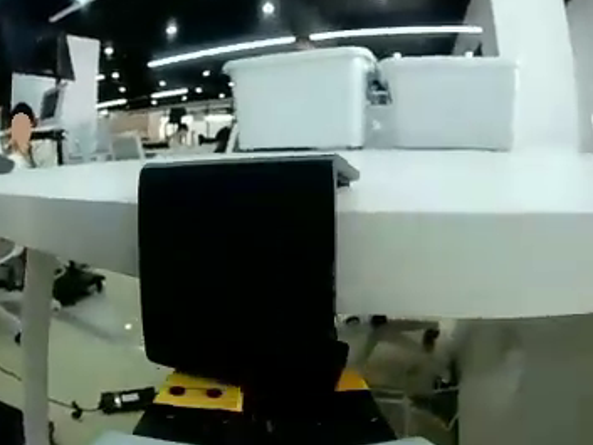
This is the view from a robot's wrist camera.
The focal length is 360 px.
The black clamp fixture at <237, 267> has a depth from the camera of 7.3 centimetres.
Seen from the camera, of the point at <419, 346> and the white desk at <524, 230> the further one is the point at <419, 346>.
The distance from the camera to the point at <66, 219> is 10.9 centimetres.
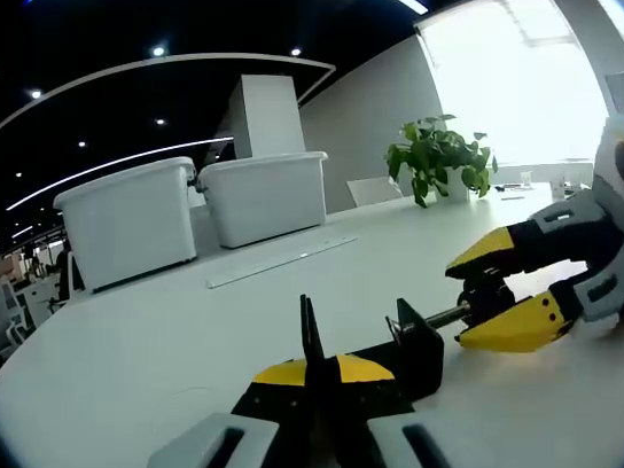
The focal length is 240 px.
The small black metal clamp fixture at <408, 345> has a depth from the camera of 9.0 centimetres.
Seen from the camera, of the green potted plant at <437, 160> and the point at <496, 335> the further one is the green potted plant at <437, 160>.
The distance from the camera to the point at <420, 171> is 80.0 centimetres.
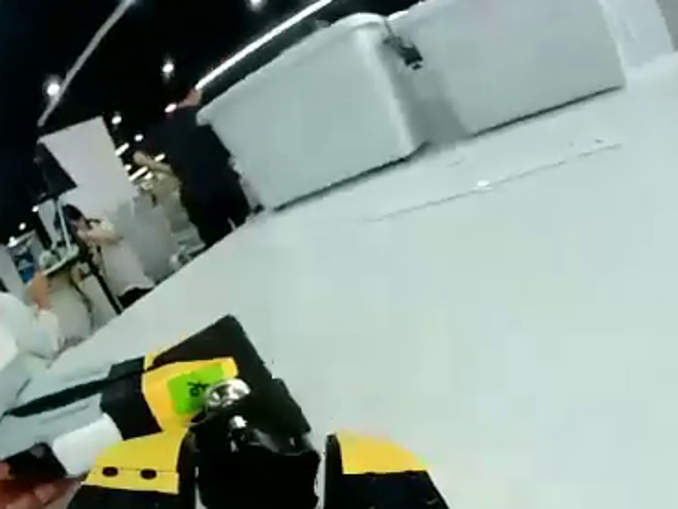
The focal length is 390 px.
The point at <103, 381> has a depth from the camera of 16.8 centimetres.
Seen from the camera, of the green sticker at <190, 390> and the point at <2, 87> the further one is the point at <2, 87>.
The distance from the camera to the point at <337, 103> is 66.8 centimetres.
